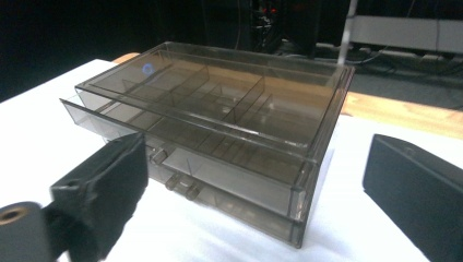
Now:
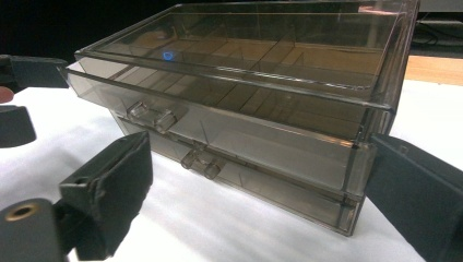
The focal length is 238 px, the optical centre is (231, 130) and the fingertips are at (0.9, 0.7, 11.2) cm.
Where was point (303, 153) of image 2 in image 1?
[262, 189]
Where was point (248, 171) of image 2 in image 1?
[222, 195]
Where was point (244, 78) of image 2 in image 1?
[217, 127]
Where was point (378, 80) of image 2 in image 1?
[314, 139]
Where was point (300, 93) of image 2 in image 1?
[257, 144]
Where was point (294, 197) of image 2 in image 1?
[257, 216]
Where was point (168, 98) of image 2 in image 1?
[161, 139]
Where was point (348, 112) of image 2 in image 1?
[293, 162]
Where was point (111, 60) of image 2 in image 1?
[108, 97]
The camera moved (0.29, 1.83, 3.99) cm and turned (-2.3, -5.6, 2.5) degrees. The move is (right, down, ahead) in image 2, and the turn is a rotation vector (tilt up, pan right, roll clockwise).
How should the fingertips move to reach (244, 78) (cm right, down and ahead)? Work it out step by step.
In image 1: (217, 127)
Lens distortion: small
With the camera's turn undone = (217, 127) rotated by (2.3, 5.6, -2.5) degrees = (240, 118)
Disparity in y = 118 - 78 = 40 px
Pixels from centre = 118 - 130 = -12 px
Depth = (focal length * move down - pixels from centre * move ahead) / disparity = (238 * 1.83 - (-12) * 3.99) / 40 = (435.54 - (-47.88)) / 40 = 483.42 / 40 = 12.1 cm
Right of the camera = (x - centre x) * depth / focal length = (244 - 231) * 12.1 / 238 = 0.7 cm
Down from the camera = (y - centre y) * depth / focal length = (78 - 130) * 12.1 / 238 = -2.6 cm
From the fingertips = (right, down, depth) - fingertips = (0.7, -2.6, 12.1) - (0.9, 0.7, 11.2) = (-0.2, -3.3, 0.9) cm
Would the fingertips close on that exact spot? no
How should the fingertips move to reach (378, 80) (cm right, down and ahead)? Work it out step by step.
In image 1: (314, 139)
Lens distortion: small
With the camera's turn undone = (314, 139) rotated by (2.3, 5.6, -2.5) degrees = (341, 125)
Disparity in y = 125 - 80 = 45 px
Pixels from centre = 125 - 130 = -5 px
Depth = (focal length * move down - pixels from centre * move ahead) / disparity = (238 * 1.83 - (-5) * 3.99) / 45 = (435.54 - (-19.95)) / 45 = 455.49 / 45 = 10.1 cm
Right of the camera = (x - centre x) * depth / focal length = (378 - 231) * 10.1 / 238 = 6.2 cm
Down from the camera = (y - centre y) * depth / focal length = (80 - 130) * 10.1 / 238 = -2.1 cm
From the fingertips = (right, down, depth) - fingertips = (6.2, -2.1, 10.1) - (0.9, 0.7, 11.2) = (5.3, -2.8, -1.1) cm
Would the fingertips close on that exact spot? no
